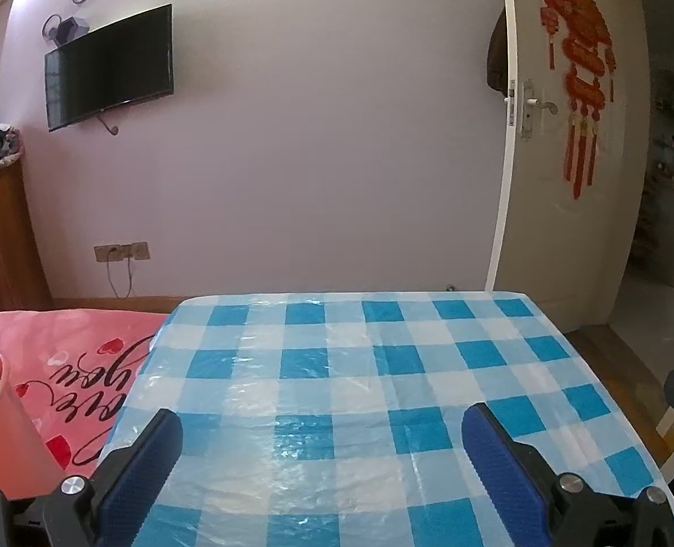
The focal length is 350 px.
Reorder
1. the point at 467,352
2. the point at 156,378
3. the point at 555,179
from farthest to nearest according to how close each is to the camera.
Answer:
the point at 555,179
the point at 467,352
the point at 156,378

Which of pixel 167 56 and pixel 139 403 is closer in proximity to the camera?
pixel 139 403

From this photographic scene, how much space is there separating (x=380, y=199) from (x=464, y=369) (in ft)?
3.831

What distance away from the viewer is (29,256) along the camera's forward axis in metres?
1.427

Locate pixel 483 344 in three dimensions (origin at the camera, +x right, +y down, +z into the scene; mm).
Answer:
(201, 93, 440)

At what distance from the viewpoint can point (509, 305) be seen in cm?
53.7

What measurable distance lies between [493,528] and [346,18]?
1.559 metres

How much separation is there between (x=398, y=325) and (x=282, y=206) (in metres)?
1.113

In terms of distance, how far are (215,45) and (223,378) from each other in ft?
4.563

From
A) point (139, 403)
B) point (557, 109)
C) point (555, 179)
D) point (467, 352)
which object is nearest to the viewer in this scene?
point (139, 403)

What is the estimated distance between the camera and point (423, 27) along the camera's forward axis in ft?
3.781

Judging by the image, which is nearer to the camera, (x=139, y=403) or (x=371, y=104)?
(x=139, y=403)

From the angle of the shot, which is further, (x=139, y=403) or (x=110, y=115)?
(x=110, y=115)

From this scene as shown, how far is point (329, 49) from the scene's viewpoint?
120.1 cm

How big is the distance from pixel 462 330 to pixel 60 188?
6.362 feet

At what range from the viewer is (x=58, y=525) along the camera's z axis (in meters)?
0.039

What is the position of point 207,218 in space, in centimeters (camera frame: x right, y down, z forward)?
(-58.0, -25.8, 149.8)

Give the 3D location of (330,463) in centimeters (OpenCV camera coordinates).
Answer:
(-0.5, 16.8, 27.7)

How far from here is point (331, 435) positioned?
308mm

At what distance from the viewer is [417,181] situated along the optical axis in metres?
1.444

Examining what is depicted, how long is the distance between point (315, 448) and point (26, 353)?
701mm

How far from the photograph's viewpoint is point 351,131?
4.437ft

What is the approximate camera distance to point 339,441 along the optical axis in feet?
0.988
